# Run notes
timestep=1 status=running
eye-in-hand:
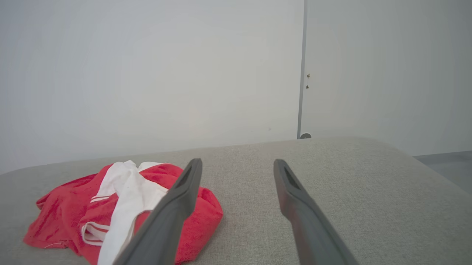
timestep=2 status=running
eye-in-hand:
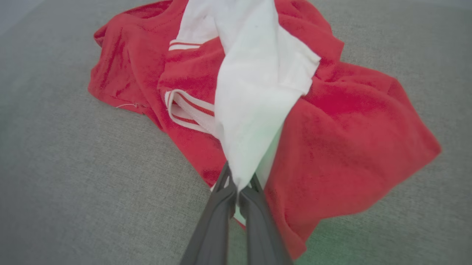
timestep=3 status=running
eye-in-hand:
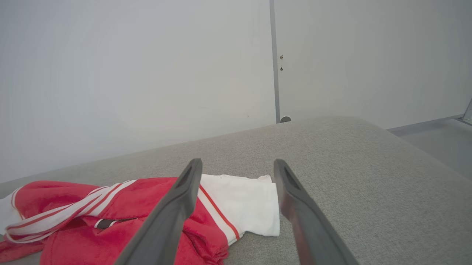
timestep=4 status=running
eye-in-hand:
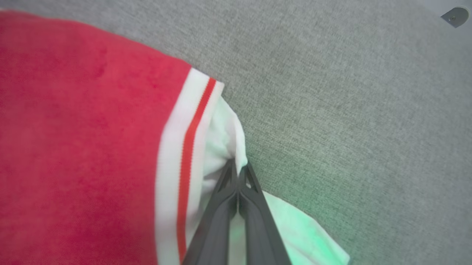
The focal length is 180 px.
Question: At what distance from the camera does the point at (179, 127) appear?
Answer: 80 millimeters

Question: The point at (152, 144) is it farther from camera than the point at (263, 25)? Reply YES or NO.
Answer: NO

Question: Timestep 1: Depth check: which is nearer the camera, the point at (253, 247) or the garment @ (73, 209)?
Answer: the point at (253, 247)

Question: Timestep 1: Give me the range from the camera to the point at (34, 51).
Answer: 497 millimeters

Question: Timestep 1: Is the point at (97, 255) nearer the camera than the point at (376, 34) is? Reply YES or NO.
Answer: YES

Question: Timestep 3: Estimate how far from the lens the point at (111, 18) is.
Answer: 444 millimeters

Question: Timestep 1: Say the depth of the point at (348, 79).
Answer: 593 millimeters

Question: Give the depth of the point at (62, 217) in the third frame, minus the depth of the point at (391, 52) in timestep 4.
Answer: 86 millimeters

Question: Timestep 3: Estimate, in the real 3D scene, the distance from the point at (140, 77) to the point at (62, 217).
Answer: 413 millimeters

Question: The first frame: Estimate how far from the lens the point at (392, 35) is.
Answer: 542 millimeters

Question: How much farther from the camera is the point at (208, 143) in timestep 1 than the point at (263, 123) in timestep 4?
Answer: 557 millimeters

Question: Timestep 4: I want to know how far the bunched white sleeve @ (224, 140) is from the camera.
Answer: 86 millimeters

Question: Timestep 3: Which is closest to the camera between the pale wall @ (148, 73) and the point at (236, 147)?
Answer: the point at (236, 147)

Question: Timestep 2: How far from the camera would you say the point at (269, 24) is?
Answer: 104 millimeters

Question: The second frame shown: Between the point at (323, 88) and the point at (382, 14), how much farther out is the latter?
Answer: 102 millimeters

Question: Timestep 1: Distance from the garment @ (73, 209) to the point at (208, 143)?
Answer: 432 millimeters

